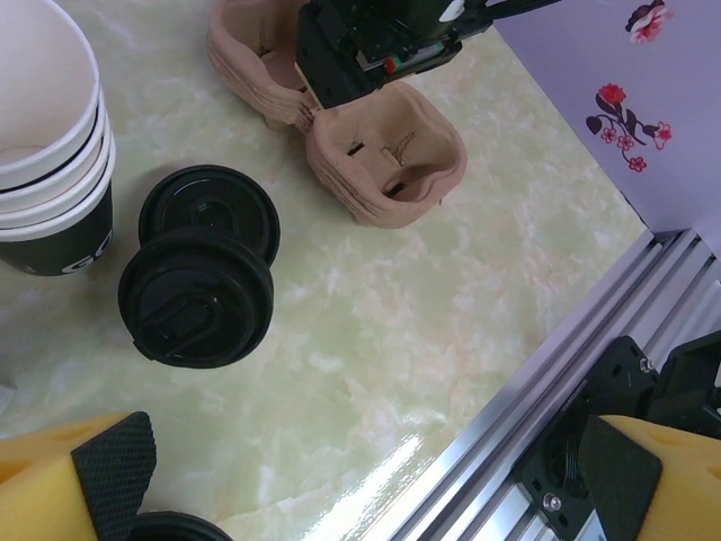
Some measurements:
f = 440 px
In this image, the depth of pixel <646, 396> is roughly 34.5 cm.
The distance separating pixel <51, 424> and pixel <481, 454> is roughly 30.1 cm.
From where the picture was taken, pixel <41, 134> is about 18.7 cm away.
The estimated depth of pixel <448, 457> from the camera is 34.2 cm.
From where the picture was taken, pixel <51, 424> is about 25.8 cm away.
Measured from the camera, pixel <373, 281> is 36.6 cm away.
